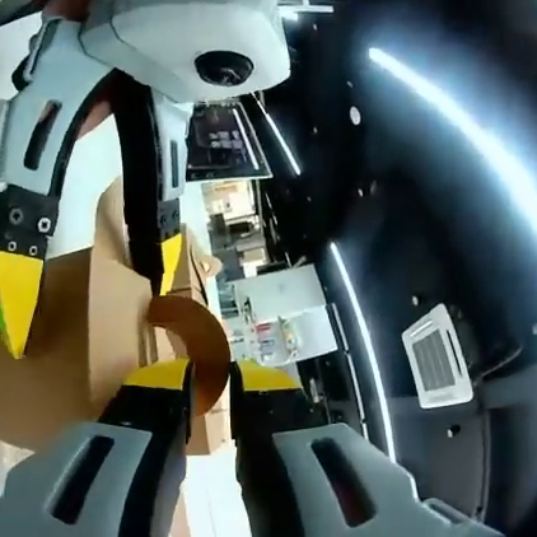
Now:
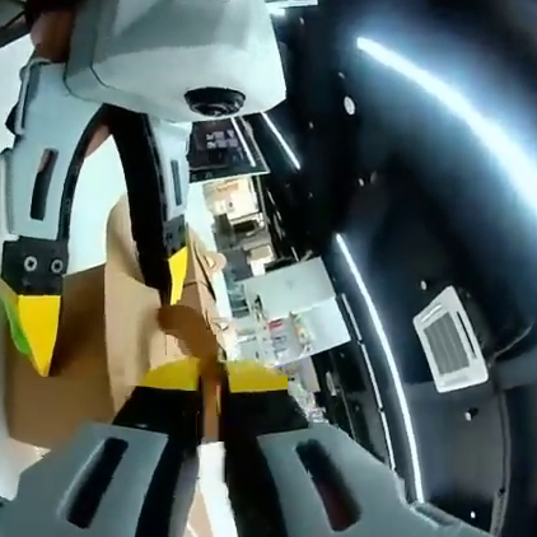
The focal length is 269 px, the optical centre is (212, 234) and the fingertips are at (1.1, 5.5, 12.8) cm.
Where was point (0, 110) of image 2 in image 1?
[2, 80]
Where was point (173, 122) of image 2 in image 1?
[175, 102]
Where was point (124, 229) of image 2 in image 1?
[115, 212]
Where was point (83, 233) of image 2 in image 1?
[72, 213]
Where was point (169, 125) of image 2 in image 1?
[171, 105]
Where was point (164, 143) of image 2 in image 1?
[165, 121]
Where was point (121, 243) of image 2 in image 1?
[112, 227]
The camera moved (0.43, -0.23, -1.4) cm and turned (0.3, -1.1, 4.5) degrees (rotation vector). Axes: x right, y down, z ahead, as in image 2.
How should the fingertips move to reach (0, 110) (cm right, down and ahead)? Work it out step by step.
Match in image 1: (2, 80)
Lens distortion: too large to triangulate
Estimated depth ≈ 14.9 cm
Right of the camera ≈ -17.2 cm
Down from the camera ≈ -10.2 cm
From the fingertips = (right, down, depth) - fingertips = (-17.2, -10.2, 14.9) - (1.1, 5.5, 12.8) = (-18.3, -15.7, 2.1) cm
Between the fingers? no
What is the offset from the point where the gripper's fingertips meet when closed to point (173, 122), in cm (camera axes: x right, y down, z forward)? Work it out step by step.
Match in image 1: (175, 102)
Lens distortion: too large to triangulate
Estimated depth ≈ 13.3 cm
Right of the camera ≈ -2.1 cm
Down from the camera ≈ -6.0 cm
From the fingertips = (right, down, depth) - fingertips = (-2.1, -6.0, 13.3) - (1.1, 5.5, 12.8) = (-3.2, -11.5, 0.5) cm
Between the fingers? no
